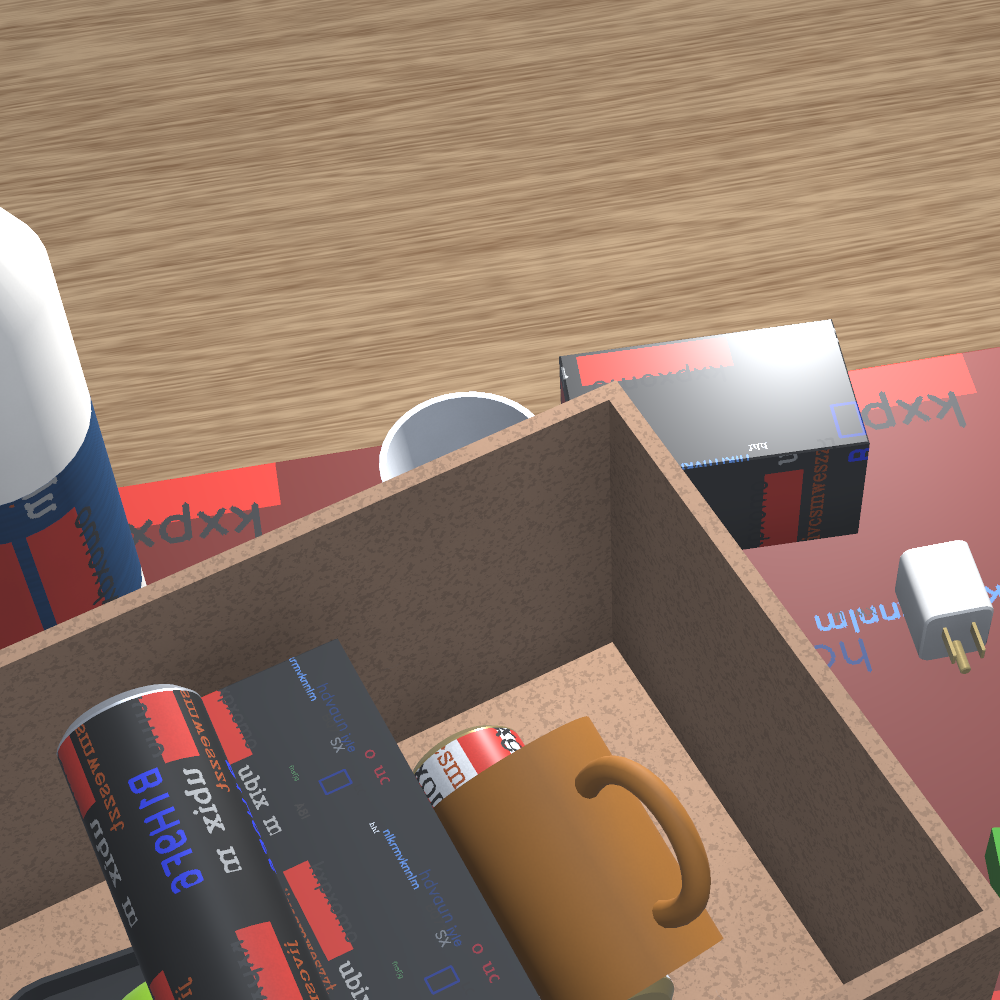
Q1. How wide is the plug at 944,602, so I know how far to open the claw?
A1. 37 millimetres

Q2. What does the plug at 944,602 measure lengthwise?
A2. 57 millimetres

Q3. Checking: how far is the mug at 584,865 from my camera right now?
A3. 787 millimetres

